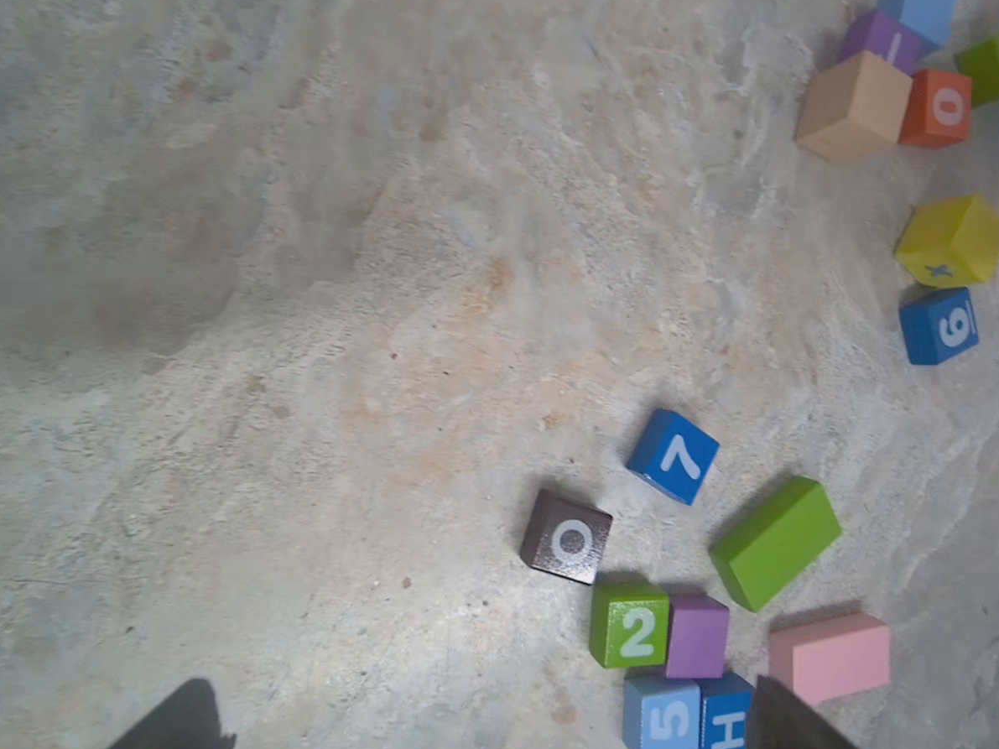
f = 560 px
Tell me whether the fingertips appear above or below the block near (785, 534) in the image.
In the image, the fingertips are below the block near (785, 534).
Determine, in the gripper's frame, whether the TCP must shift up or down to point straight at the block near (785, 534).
The gripper should go down.
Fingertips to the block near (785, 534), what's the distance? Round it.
Around 21 centimetres to the block near (785, 534).
